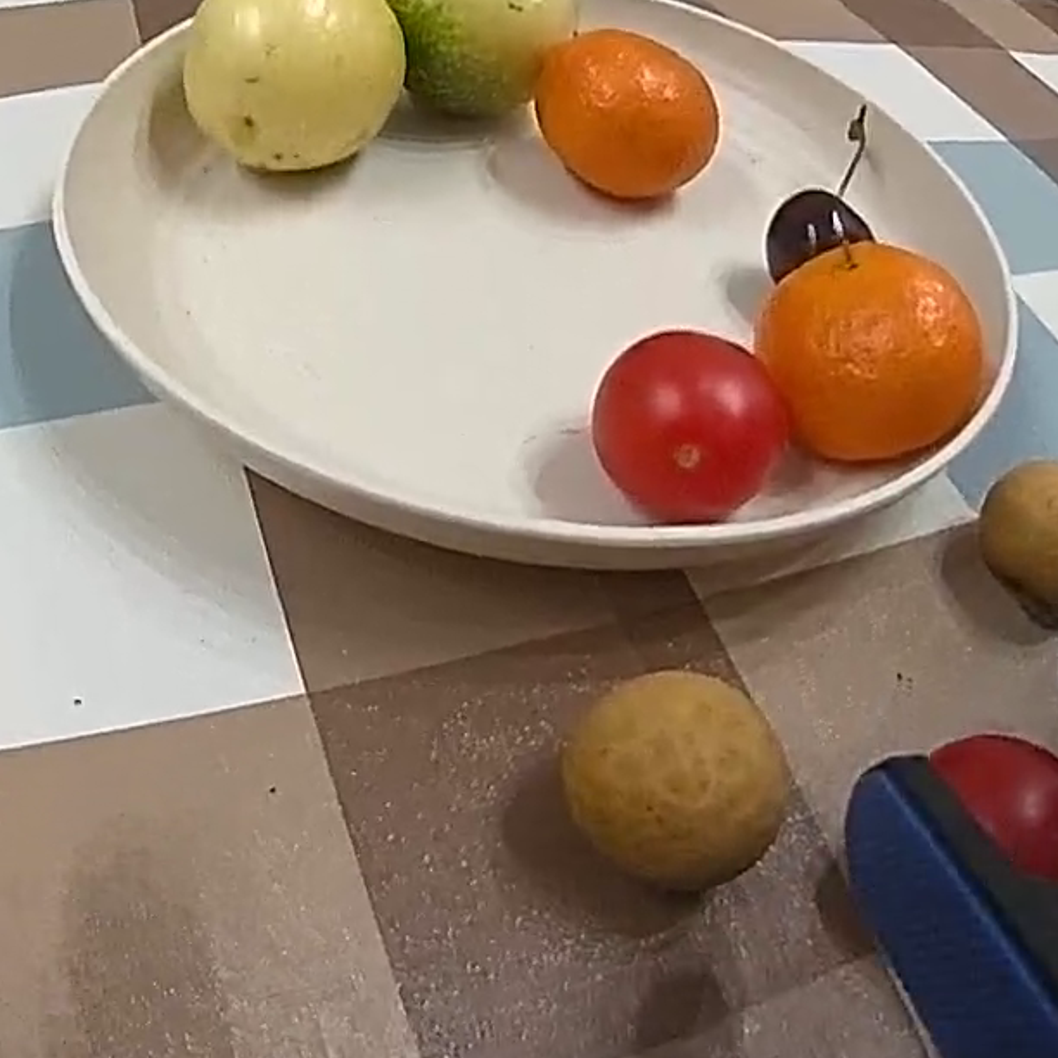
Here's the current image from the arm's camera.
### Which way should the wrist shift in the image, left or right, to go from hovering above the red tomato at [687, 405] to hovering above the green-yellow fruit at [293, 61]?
left

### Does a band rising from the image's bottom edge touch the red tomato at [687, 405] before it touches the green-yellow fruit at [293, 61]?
yes

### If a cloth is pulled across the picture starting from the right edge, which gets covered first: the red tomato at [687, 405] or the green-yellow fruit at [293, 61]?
the red tomato

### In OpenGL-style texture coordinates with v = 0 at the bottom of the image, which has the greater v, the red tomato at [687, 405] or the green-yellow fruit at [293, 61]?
the green-yellow fruit

